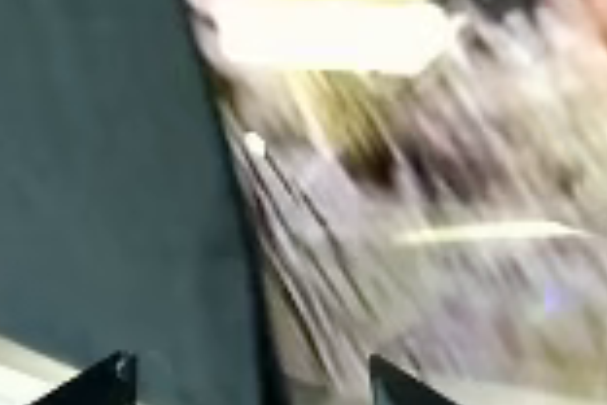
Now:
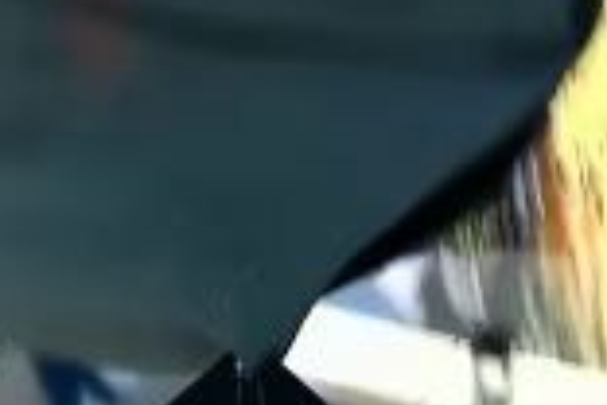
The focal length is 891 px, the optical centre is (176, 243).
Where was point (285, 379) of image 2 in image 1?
on the gripper
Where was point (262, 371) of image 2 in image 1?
on the gripper
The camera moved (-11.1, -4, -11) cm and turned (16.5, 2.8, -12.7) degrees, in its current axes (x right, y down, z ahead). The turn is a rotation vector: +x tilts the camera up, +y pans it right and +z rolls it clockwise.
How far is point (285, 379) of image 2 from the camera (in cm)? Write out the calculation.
Match in image 1: it moves with the camera, so can't triangulate
Depth: about 15.0 cm
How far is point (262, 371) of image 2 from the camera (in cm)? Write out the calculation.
Match in image 1: it moves with the camera, so can't triangulate
Depth: about 15.5 cm
